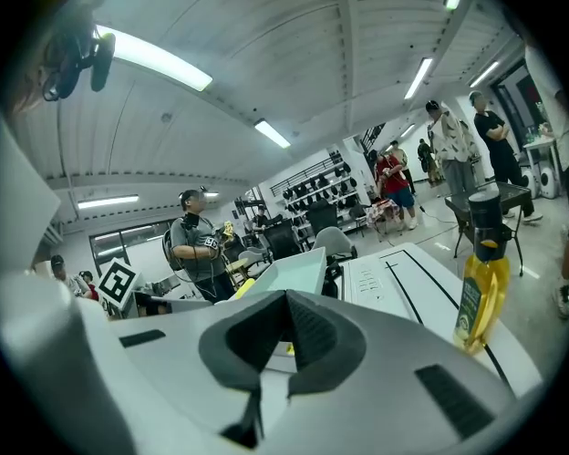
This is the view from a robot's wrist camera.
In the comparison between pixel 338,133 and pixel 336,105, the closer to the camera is pixel 336,105.
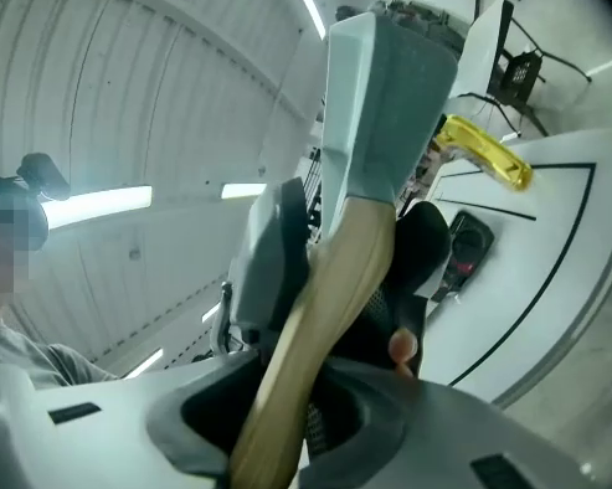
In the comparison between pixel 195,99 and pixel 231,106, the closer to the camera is pixel 195,99.
